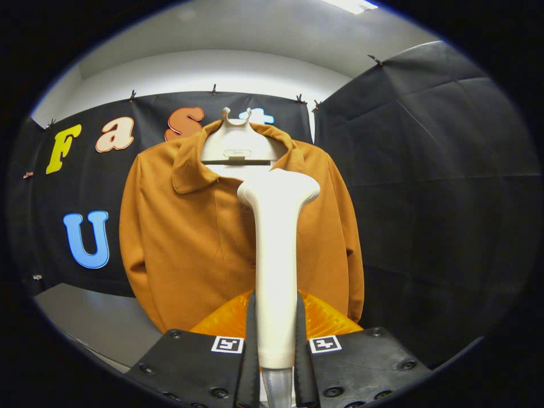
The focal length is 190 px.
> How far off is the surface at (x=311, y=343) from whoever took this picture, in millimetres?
About 59 millimetres
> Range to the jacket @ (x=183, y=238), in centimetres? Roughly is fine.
About 26 centimetres
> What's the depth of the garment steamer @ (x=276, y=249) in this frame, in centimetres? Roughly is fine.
About 13 centimetres
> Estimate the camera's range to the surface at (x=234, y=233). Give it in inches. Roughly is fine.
About 11 inches
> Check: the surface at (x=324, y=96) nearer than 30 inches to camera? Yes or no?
No
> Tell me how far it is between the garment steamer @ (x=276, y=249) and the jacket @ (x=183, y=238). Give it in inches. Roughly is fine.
About 8 inches
